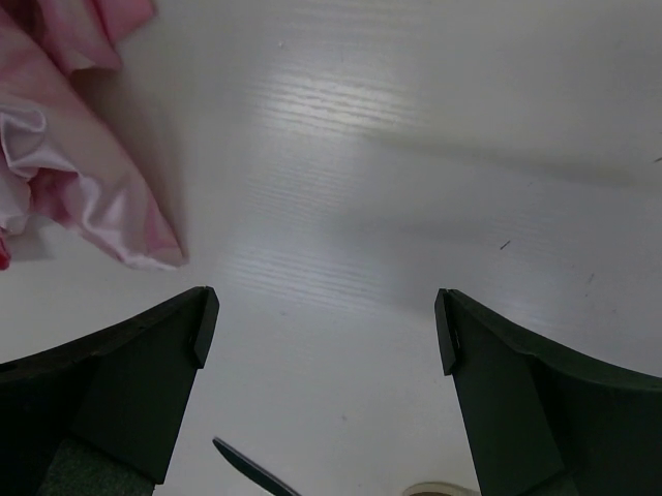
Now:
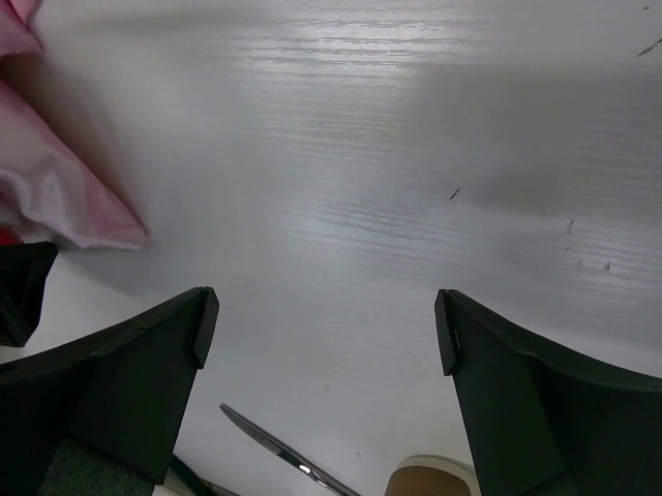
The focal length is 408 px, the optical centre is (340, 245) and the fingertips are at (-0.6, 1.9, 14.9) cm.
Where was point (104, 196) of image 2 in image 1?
[158, 214]
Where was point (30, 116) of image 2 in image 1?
[107, 129]
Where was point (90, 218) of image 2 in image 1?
[144, 235]
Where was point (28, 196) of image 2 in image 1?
[95, 206]
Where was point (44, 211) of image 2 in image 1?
[104, 222]
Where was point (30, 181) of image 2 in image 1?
[104, 192]
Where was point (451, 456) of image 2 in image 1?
[454, 481]
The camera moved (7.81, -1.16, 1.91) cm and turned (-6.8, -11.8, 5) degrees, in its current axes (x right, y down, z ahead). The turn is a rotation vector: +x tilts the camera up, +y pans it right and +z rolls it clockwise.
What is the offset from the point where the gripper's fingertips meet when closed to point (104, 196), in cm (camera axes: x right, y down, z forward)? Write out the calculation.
Same point in image 1: (158, 214)
Lens distortion: small
With the camera's turn undone = (158, 214) rotated by (6.8, 11.8, -5) degrees = (246, 180)
Disparity in x = 246 - 104 = 142 px
Pixels from centre = 246 - 340 = -94 px
Depth = (focal length * move right - pixels from centre * move ahead) / disparity = (408 * 7.81 - (-94) * 1.91) / 142 = (3186.48 - (-179.54)) / 142 = 3366.02 / 142 = 23.7 cm
Right of the camera ~ -13.9 cm
Down from the camera ~ -2.9 cm
From the fingertips = (right, down, depth) - fingertips = (-13.9, -2.9, 23.7) - (-0.6, 1.9, 14.9) = (-13.3, -4.8, 8.8) cm
Between the fingers? no
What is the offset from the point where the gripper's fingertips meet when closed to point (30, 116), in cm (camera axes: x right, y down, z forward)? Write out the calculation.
Same point in image 1: (107, 129)
Lens distortion: small
With the camera's turn undone = (107, 129) rotated by (6.8, 11.8, -5) degrees = (191, 104)
Disparity in x = 191 - 30 = 161 px
Pixels from centre = 191 - 340 = -149 px
Depth = (focal length * move right - pixels from centre * move ahead) / disparity = (408 * 7.81 - (-149) * 1.91) / 161 = (3186.48 - (-284.59)) / 161 = 3471.07 / 161 = 21.6 cm
Right of the camera ~ -16.7 cm
Down from the camera ~ -6.9 cm
From the fingertips = (right, down, depth) - fingertips = (-16.7, -6.9, 21.6) - (-0.6, 1.9, 14.9) = (-16.1, -8.8, 6.7) cm
Between the fingers? no
